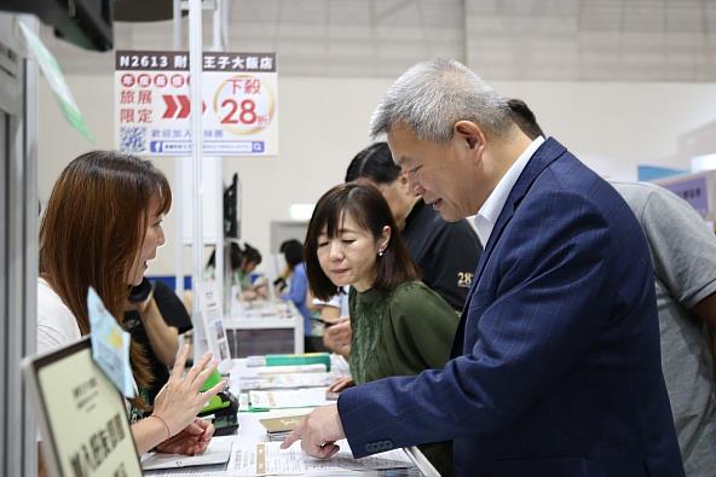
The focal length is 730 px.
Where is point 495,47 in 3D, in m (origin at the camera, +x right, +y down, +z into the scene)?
(2.16, -3.00, 11.39)

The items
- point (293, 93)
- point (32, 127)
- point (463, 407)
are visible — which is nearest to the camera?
point (32, 127)

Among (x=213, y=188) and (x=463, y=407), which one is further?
(x=213, y=188)

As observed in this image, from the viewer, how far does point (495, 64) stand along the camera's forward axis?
11.4 m

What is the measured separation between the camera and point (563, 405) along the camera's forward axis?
124 centimetres

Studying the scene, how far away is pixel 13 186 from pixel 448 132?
0.87 metres

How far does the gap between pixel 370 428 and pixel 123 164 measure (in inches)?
25.9

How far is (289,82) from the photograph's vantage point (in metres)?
10.7

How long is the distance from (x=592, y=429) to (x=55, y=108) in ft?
35.8

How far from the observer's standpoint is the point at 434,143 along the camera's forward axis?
144 cm

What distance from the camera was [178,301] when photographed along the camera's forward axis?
3673 mm

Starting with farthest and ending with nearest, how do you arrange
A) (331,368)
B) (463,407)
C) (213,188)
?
1. (213,188)
2. (331,368)
3. (463,407)

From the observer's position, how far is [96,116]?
407 inches

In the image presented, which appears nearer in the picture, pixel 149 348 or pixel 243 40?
pixel 149 348

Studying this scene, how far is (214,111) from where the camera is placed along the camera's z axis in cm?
345

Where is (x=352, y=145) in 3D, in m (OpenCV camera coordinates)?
(-0.08, -1.39, 10.83)

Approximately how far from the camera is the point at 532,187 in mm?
1304

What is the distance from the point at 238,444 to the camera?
1.61m

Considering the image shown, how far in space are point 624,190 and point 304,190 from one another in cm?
932

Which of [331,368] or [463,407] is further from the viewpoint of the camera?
[331,368]

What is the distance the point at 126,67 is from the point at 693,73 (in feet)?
36.7

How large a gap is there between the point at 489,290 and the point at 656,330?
1.00 feet

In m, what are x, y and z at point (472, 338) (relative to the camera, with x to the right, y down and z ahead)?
(0.21, 0.18, 1.33)
